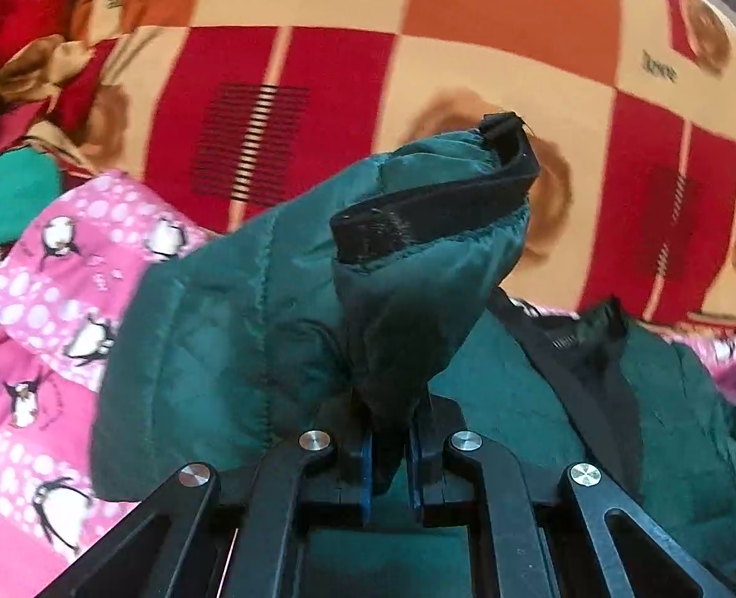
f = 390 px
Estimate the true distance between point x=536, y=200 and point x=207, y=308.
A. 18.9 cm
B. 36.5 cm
B
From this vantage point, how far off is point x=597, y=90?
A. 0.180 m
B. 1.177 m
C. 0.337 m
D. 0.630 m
C
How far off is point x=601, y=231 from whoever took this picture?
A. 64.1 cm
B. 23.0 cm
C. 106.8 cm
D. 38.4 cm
D
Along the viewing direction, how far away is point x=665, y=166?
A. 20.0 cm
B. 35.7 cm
B
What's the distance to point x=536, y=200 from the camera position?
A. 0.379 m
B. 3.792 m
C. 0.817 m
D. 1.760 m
A
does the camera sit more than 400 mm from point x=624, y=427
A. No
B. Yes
A
